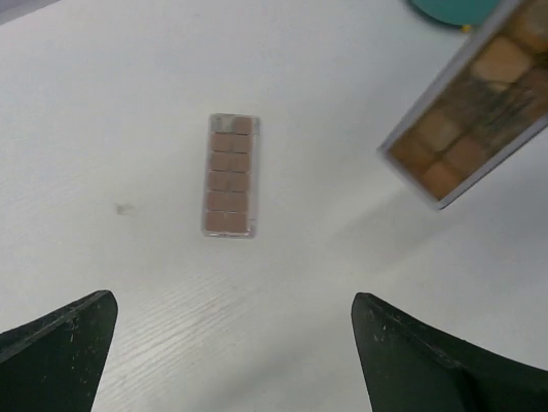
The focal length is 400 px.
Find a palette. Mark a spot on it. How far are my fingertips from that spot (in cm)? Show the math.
Where the fingertips would meet: pixel (234, 299), depth ≈ 14.9 cm
Palette: pixel (512, 81), depth ≈ 18.2 cm
Forward = object depth - fingertip depth = 18.2 - 14.9 = 3.3 cm
Right of the fingertips ≈ 12.6 cm
Down from the fingertips ≈ -9.6 cm
Total distance = √(forward² + right² + down²) = √(3.3² + 12.6² + (-9.6)²) = 16.2 cm
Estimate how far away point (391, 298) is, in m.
0.388
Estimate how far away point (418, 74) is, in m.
0.446
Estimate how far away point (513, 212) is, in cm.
41.5
